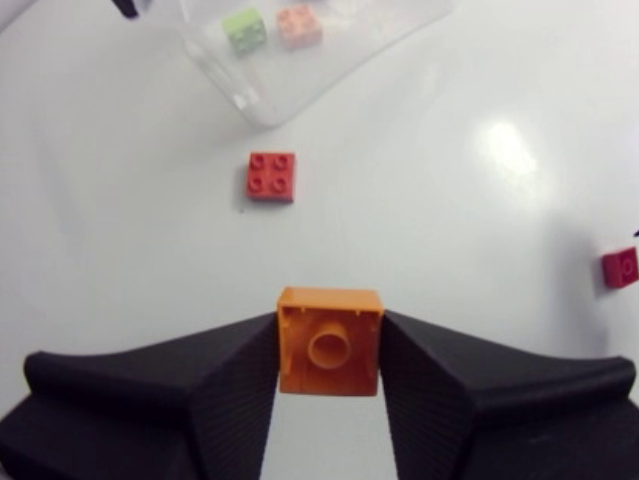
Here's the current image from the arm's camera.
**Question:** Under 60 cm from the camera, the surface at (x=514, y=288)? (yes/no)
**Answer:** Yes

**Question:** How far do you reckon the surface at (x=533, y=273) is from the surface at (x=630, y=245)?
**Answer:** 13.2 cm

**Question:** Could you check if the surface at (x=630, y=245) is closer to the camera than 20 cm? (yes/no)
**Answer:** No

